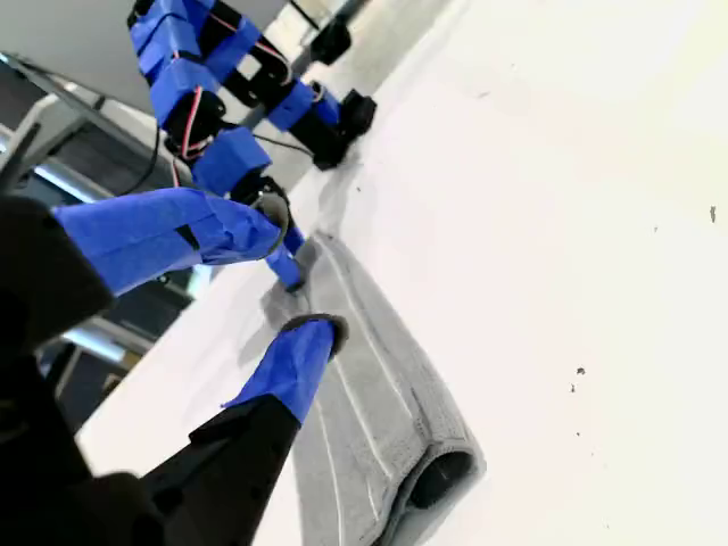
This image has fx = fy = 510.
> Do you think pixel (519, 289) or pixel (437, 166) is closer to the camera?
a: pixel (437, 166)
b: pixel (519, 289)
b
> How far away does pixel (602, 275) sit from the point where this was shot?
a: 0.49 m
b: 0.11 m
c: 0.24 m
c
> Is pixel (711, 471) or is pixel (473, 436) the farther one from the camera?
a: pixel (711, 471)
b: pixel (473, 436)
b
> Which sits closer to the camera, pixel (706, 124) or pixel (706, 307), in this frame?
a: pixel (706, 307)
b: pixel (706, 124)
a
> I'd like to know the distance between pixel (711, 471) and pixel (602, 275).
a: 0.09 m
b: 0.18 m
a
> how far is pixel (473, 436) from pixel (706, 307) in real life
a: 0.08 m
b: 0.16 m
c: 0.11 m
c
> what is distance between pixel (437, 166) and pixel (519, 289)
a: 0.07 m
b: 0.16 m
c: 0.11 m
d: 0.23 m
b
